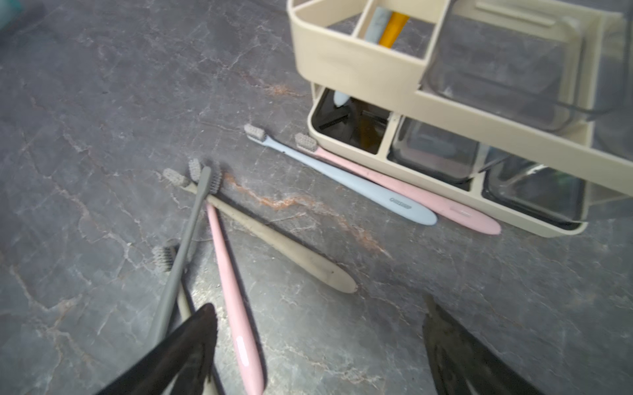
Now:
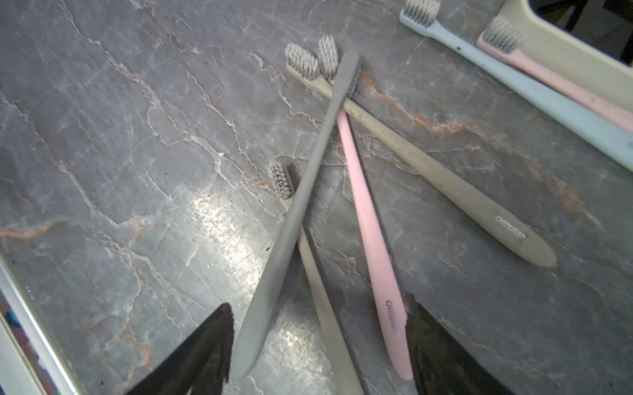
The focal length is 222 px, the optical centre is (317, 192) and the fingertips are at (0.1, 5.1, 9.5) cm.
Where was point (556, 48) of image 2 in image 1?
[335, 147]
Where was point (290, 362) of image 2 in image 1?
out of view
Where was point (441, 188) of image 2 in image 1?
[276, 246]
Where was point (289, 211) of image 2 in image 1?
[168, 280]
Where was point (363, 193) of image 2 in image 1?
[223, 259]
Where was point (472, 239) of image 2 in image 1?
[304, 280]
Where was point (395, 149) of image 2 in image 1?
[243, 224]
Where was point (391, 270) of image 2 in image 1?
[244, 314]
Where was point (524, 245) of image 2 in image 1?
[331, 279]
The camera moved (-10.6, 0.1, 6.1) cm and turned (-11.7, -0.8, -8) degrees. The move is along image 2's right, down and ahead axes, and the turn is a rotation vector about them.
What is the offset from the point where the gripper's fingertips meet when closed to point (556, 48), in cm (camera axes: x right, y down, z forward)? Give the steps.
Same point in image 1: (335, 147)
Lens distortion: small
With the camera's turn undone = (335, 147) rotated by (11.7, 0.8, 8) degrees = (349, 101)
Parallax in x = 349 - 556 = -207 px
Pixels from centre = 349 - 317 = 32 px
Depth = (focal length * move right - pixels from centre * move ahead) / parallax = (222 * (-10.6) - 32 * 6.1) / (-207) = (-2353.2 - 195.2) / (-207) = -2548.4 / (-207) = 12.3 cm
Right of the camera: about 13.3 cm
Down from the camera: about -7.5 cm
Offset = (right, down, depth) - fingertips = (13.3, -7.5, 12.3) - (0.1, 5.1, 9.5) = (13.2, -12.6, 2.8) cm
Is that point where the fingertips would close? no
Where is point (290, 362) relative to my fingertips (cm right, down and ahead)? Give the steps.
Same point in image 1: out of view, so can't triangulate
Depth by eye: about 13.0 cm
Right of the camera: about -1.6 cm
Down from the camera: about 9.4 cm
Offset = (right, down, depth) - fingertips = (-1.6, 9.4, 13.0) - (0.1, 5.1, 9.5) = (-1.7, 4.3, 3.5) cm
Is that point where the fingertips would close? no
